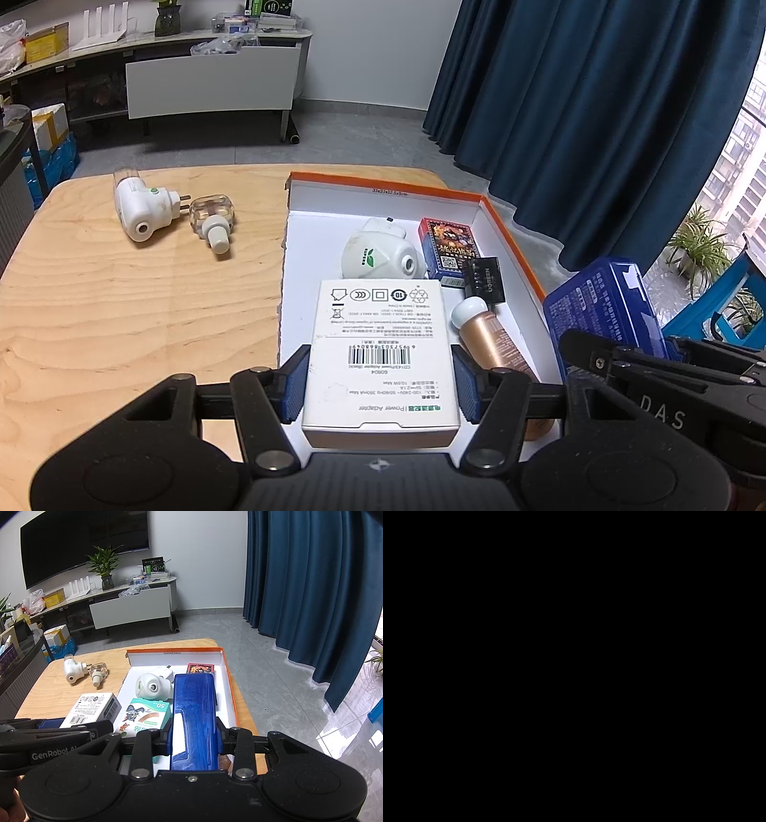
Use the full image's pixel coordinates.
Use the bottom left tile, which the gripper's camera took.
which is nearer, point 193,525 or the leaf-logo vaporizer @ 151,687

The leaf-logo vaporizer @ 151,687.

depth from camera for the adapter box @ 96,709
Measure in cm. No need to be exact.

Approximately 17cm.

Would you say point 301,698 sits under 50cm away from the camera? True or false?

False.

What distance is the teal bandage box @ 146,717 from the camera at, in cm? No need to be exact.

Approximately 27cm.

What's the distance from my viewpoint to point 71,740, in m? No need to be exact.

Approximately 0.10m.

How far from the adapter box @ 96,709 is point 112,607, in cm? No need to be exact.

Approximately 123cm.

